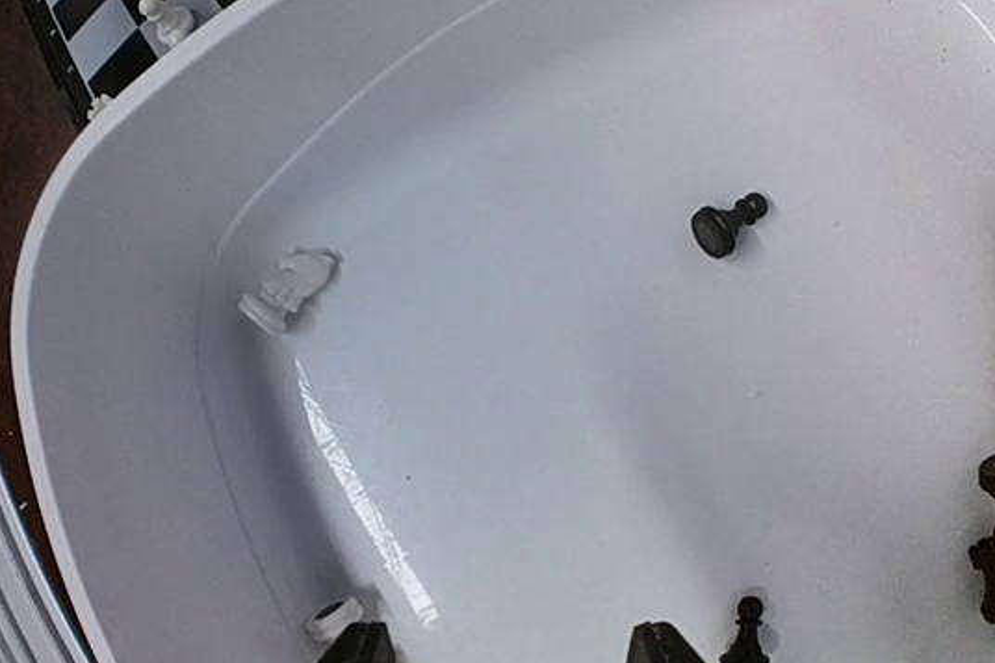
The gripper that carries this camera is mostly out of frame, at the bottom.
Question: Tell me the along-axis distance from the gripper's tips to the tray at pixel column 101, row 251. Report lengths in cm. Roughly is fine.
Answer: 8

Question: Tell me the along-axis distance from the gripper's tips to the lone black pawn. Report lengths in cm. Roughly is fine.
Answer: 11

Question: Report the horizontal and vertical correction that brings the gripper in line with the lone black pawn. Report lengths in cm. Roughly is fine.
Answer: right 6, up 4

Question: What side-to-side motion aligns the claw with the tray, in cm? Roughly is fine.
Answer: left 11

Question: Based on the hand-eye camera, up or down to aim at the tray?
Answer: up

